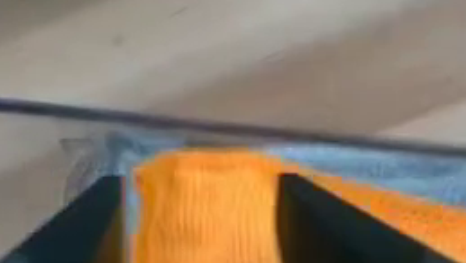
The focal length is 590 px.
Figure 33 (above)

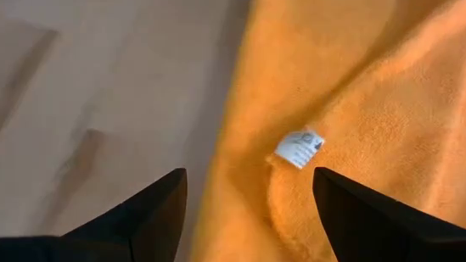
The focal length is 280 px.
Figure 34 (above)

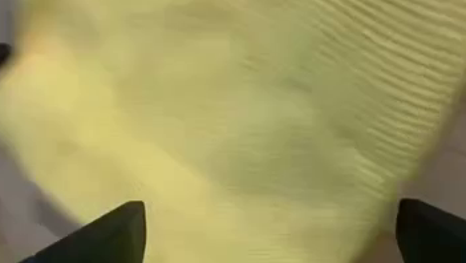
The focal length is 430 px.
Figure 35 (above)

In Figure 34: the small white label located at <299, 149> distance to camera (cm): 14.4
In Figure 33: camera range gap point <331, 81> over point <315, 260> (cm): 10.5
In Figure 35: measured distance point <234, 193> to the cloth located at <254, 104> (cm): 3.2
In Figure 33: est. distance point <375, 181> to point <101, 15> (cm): 10.6
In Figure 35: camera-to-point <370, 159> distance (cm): 11.6
